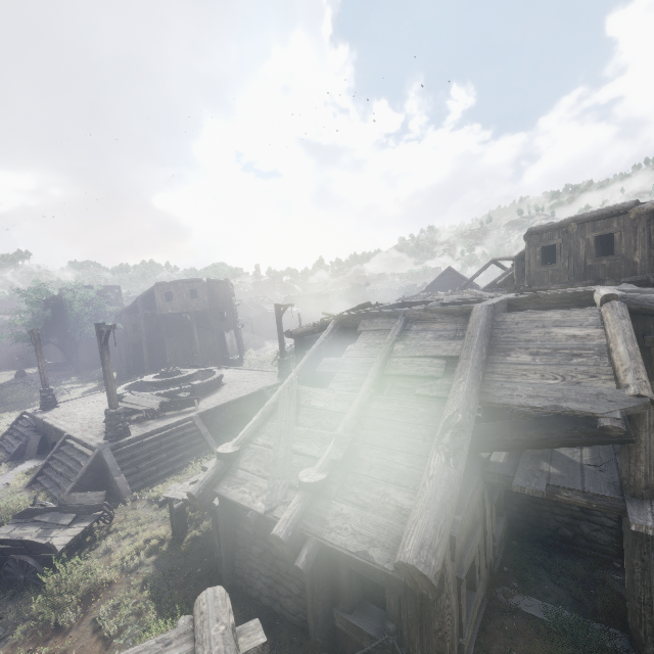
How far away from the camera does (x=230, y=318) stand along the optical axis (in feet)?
119

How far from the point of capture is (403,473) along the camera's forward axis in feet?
18.0

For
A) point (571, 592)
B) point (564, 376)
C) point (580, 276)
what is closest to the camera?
point (564, 376)

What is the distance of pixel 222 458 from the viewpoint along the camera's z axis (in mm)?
7277

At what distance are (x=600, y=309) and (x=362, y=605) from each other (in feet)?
25.0

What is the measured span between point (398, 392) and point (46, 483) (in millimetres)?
14718

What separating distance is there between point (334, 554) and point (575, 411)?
4706 mm

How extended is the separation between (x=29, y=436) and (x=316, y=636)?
751 inches

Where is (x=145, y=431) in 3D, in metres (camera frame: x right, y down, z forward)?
(-7.59, 4.38, 13.68)

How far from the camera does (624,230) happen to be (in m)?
13.3

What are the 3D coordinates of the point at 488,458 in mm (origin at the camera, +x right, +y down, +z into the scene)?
(3409, 2764, 6883)

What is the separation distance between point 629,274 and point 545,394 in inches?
465

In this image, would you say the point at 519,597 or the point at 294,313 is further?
the point at 294,313

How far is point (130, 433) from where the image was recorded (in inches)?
538

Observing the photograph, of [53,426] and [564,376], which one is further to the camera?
[53,426]

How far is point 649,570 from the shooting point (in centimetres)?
520

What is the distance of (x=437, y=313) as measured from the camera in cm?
879

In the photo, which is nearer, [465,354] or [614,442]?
[614,442]

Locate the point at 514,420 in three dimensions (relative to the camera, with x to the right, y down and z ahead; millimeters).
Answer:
(3512, 1751, 6125)

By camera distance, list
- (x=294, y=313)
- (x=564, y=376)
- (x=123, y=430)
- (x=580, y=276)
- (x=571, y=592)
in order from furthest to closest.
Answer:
(x=294, y=313), (x=580, y=276), (x=123, y=430), (x=571, y=592), (x=564, y=376)

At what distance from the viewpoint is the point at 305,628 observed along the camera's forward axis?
6.26 metres

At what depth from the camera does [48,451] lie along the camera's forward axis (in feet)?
55.4

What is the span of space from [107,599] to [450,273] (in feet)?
147
